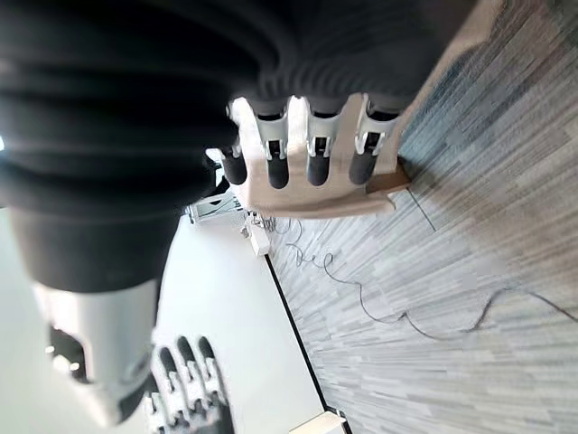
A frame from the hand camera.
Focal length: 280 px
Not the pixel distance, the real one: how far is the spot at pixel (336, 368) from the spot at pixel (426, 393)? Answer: 83.0 cm
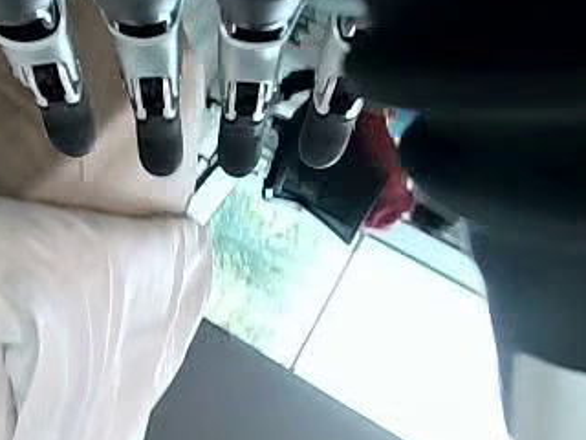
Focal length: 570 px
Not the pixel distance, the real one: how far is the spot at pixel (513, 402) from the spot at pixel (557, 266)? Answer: 3.9 cm
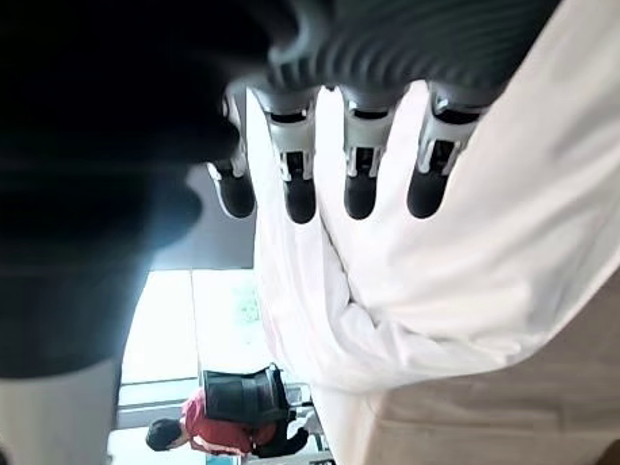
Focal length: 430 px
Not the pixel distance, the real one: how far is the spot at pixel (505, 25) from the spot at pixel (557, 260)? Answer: 24.6 cm
